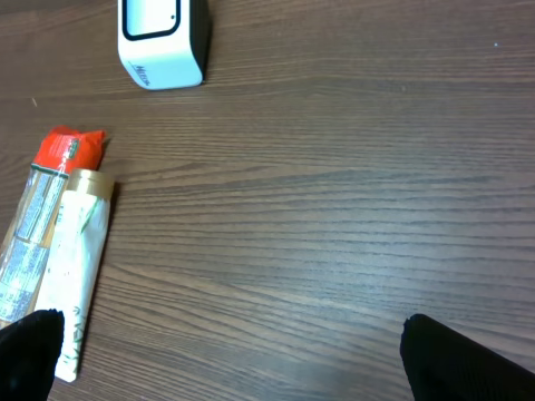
- Relative to the hand, does the package at (83, 217) fall on the left or right?
= left
- The small white box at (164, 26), relative to the gripper: left side or right side?
= left
- Work out whether, in its camera frame, the gripper shifts up or down to point straight at the small white box.
= up
